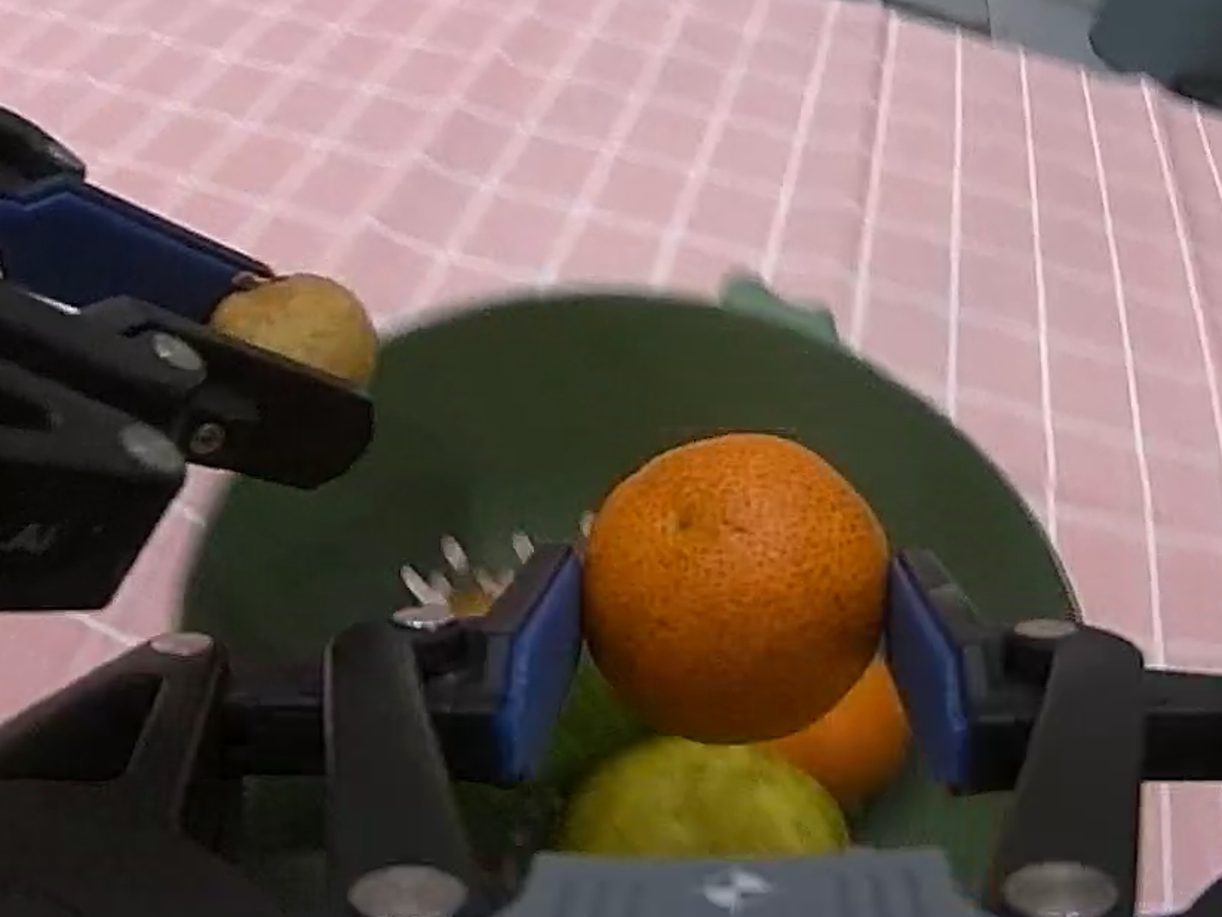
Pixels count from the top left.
Adding atmospheric haze in post, where far objects fade toward gray, which of the green colander or the orange at pixel (733, 567) would keep more of its original color?

the orange

Assuming they are the same real size, which would fill more of this camera's frame, the green colander or the orange at pixel (733, 567)?

the orange

Is the green colander's center x pixel coordinate greater than the orange at pixel (733, 567)'s?

no

Assuming the lens faces south, is the orange at pixel (733, 567) west or east of the green colander?

west

